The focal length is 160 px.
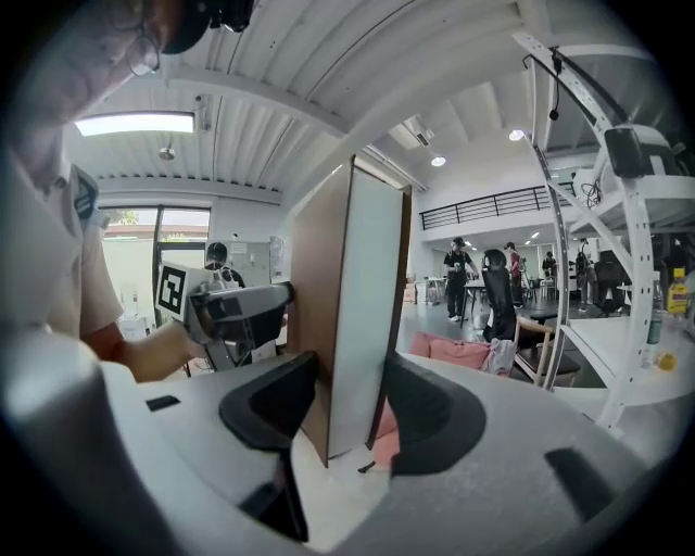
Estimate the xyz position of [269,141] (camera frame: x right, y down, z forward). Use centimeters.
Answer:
(-89.8, -155.2, 147.3)

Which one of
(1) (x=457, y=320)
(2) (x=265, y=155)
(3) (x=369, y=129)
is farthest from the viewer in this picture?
(1) (x=457, y=320)

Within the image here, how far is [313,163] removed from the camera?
5.947 ft

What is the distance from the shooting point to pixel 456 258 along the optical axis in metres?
2.773

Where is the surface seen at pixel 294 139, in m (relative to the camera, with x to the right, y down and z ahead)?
(-0.604, -1.565, 1.509)

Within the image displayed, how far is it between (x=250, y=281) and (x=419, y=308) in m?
4.050

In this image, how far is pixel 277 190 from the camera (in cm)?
266.2

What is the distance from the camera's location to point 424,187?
231.27 inches

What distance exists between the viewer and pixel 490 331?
112.7 centimetres

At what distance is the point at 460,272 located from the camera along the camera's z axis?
275.4 cm

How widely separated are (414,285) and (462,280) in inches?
81.72

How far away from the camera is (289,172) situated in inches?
84.92

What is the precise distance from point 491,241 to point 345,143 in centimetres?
672.9

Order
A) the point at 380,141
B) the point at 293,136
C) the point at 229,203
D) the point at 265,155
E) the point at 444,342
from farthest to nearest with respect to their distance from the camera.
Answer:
the point at 380,141 → the point at 229,203 → the point at 265,155 → the point at 293,136 → the point at 444,342

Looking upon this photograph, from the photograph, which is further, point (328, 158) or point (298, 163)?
point (298, 163)

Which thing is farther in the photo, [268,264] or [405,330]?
[405,330]

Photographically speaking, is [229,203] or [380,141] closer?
[229,203]

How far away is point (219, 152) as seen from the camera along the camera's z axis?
141.3 centimetres

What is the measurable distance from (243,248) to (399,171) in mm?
5456

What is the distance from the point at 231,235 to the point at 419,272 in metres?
5.933

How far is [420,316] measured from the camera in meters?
3.514

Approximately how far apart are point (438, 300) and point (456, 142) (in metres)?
5.209

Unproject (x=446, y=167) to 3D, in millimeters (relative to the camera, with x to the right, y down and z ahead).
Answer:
(3804, -4140, 5028)
